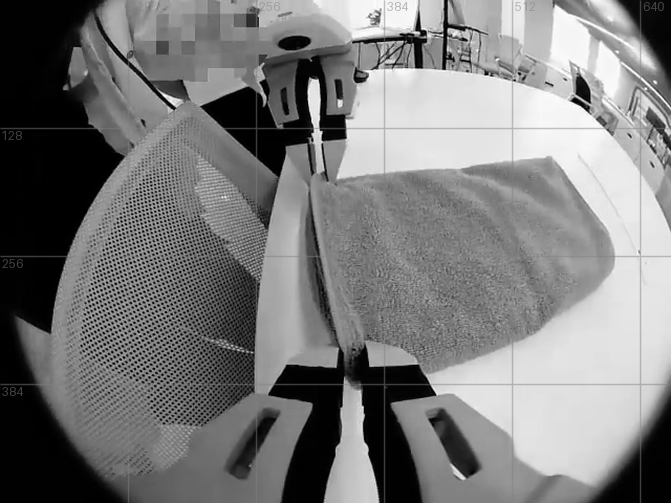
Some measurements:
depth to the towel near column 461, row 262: 0.149 meters.
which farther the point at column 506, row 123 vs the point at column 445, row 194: The point at column 506, row 123.
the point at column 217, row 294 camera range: 0.188 meters.
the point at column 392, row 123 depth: 0.310 meters.
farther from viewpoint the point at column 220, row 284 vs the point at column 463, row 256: The point at column 220, row 284.
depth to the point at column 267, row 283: 0.197 meters.
